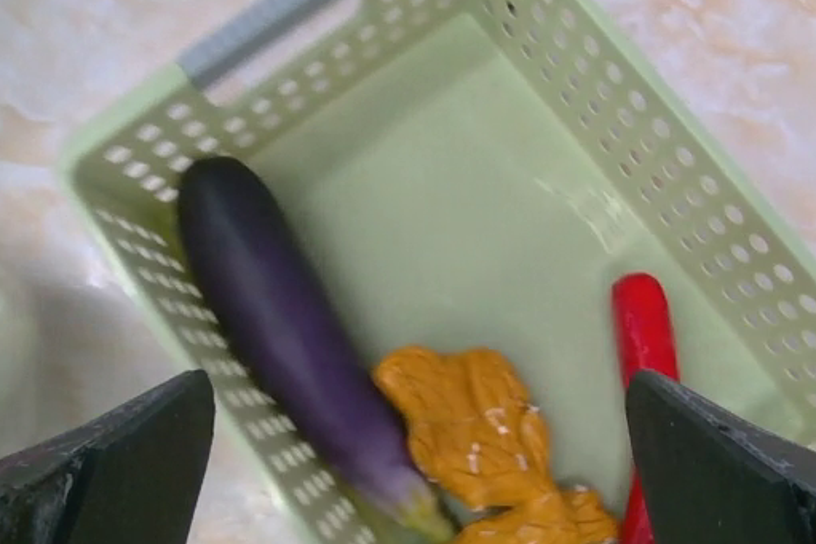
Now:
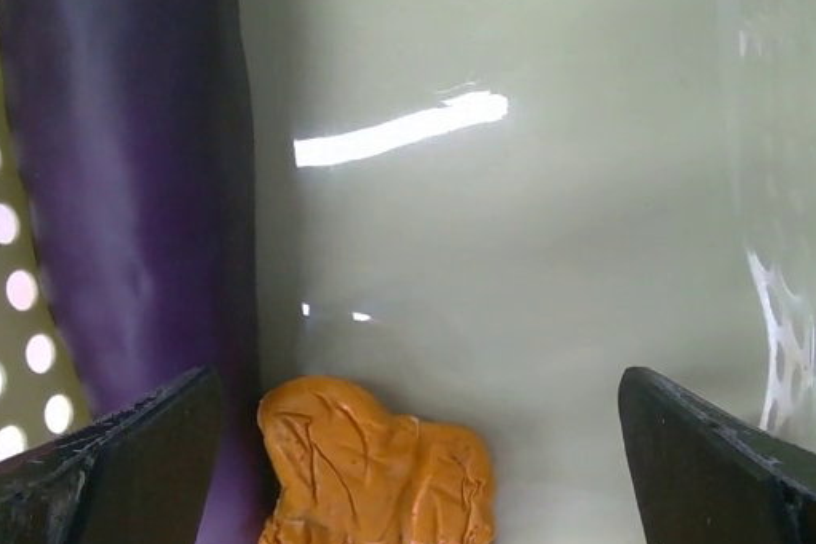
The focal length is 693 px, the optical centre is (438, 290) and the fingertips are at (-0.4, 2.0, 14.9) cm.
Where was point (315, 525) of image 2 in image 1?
[432, 423]
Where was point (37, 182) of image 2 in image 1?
[230, 327]
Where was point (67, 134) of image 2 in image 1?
[240, 302]
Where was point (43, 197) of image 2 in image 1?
[234, 332]
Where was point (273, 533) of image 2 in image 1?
[414, 437]
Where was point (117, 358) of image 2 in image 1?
[297, 392]
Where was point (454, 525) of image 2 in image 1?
[503, 390]
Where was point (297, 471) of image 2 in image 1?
[409, 391]
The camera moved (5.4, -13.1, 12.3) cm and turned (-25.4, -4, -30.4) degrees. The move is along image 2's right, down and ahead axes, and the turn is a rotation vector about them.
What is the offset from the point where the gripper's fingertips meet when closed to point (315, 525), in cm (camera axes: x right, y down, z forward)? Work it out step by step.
In image 1: (432, 423)
Lens distortion: small
With the camera's turn undone = (432, 423) rotated by (25.4, 4, 30.4) degrees = (493, 116)
Disparity in y = 116 − 525 = -409 px
Pixels from centre = 116 − 290 = -174 px
Depth = (focal length × move down − pixels from centre × move ahead) / disparity = (693 × (-13.1) − (-174) × 12.3) / (-409) = (-9078.3 − (-2140.2)) / (-409) = -6938.1 / (-409) = 17.0 cm
Right of the camera = (x − centre x) × depth / focal length = (315 − 438) × 17.0 / 693 = -3.0 cm
Down from the camera = (y − centre y) × depth / focal length = (525 − 290) × 17.0 / 693 = 5.8 cm
Offset = (right, down, depth) − fingertips = (-3.0, 5.8, 17.0) − (-0.4, 2.0, 14.9) = (-2.6, 3.8, 2.1) cm
If I closed now, would that point be between the fingertips? no
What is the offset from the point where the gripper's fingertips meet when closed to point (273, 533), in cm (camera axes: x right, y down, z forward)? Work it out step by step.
In image 1: (414, 437)
Lens distortion: small
With the camera's turn undone = (414, 437) rotated by (25.4, 4, 30.4) degrees = (471, 119)
Disparity in y = 119 − 533 = -414 px
Pixels from centre = 119 − 290 = -171 px
Depth = (focal length × move down − pixels from centre × move ahead) / disparity = (693 × (-13.1) − (-171) × 12.3) / (-414) = (-9078.3 − (-2103.3)) / (-414) = -6975 / (-414) = 16.8 cm
Right of the camera = (x − centre x) × depth / focal length = (273 − 438) × 16.8 / 693 = -4.0 cm
Down from the camera = (y − centre y) × depth / focal length = (533 − 290) × 16.8 / 693 = 5.9 cm
Offset = (right, down, depth) − fingertips = (-4.0, 5.9, 16.8) − (-0.4, 2.0, 14.9) = (-3.6, 3.9, 1.9) cm
If I closed now, would that point be between the fingertips? no
